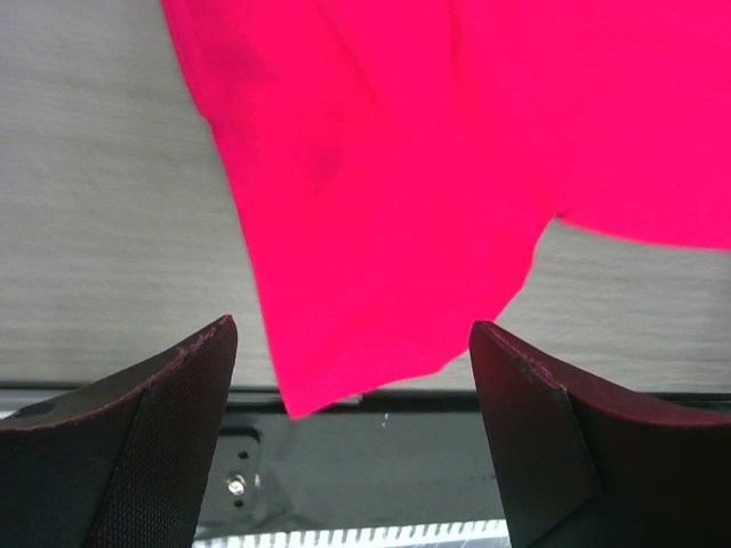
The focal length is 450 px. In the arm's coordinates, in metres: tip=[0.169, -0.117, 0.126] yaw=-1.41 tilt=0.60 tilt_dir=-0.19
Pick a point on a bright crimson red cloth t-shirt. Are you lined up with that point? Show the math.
Bright crimson red cloth t-shirt: at (404, 142)
Spot straight below the gripper: (312, 247)
Error right in the image ≈ 0.052 m
Error up in the image ≈ 0.057 m
Image right, in the arm's axes = (cos(yaw), sin(yaw)) = (cos(-1.41), sin(-1.41)) = (0.160, -0.987)
Image up, in the arm's axes = (-sin(yaw), cos(yaw)) = (0.987, 0.160)
Move = error right × image right + error up × image up = 0.052 × (0.160, -0.987) + 0.057 × (0.987, 0.160) = (0.065, -0.042) m
Goal = tip + move = (0.169, -0.117) + (0.065, -0.042) = (0.234, -0.159) m
Length of the move = √(0.065² + (-0.042)²) = 0.077 m
Lined up (within 0.02 m)? 0.077 ≥ 0.02, so no
